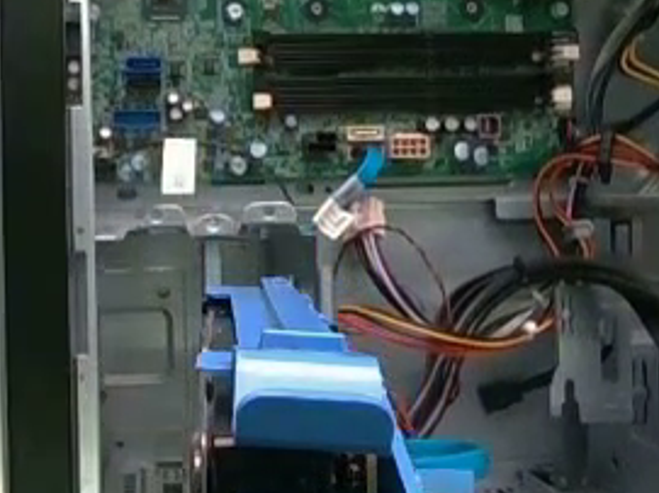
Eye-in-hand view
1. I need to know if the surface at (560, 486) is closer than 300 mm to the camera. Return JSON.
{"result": false}
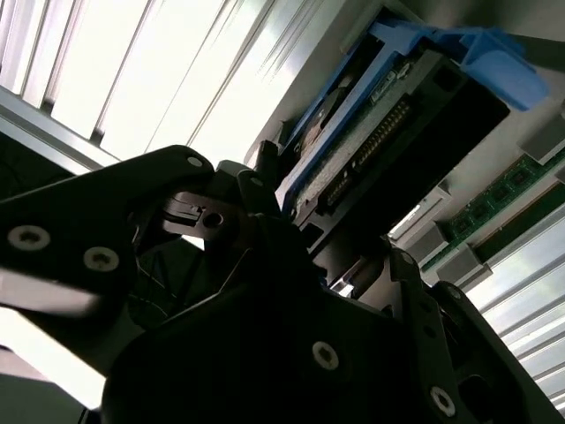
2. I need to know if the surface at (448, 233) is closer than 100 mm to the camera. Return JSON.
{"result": false}
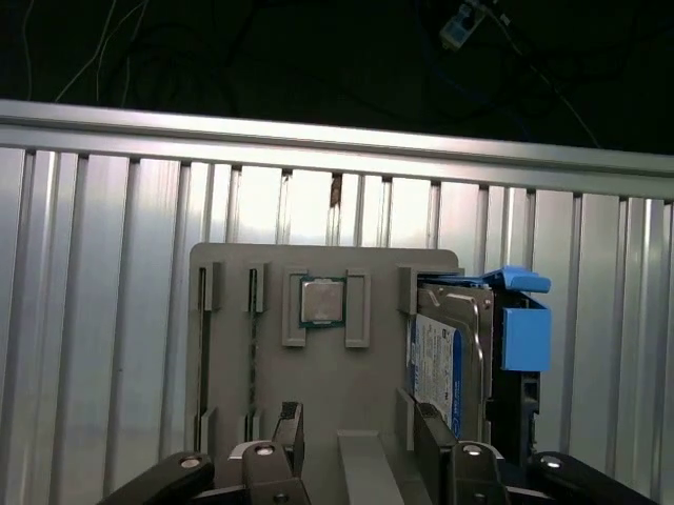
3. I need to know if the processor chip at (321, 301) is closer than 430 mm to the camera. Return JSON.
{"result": true}
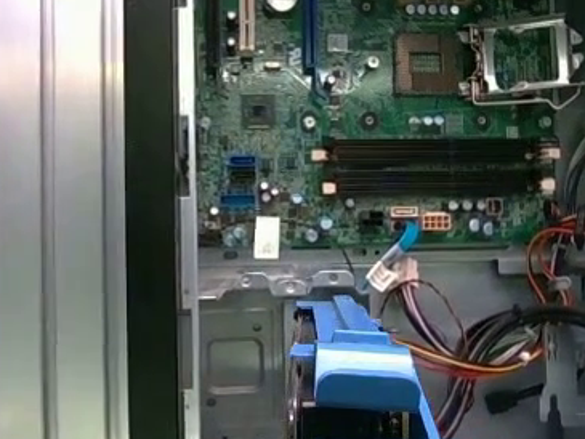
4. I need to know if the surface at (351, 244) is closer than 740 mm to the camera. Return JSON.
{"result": true}
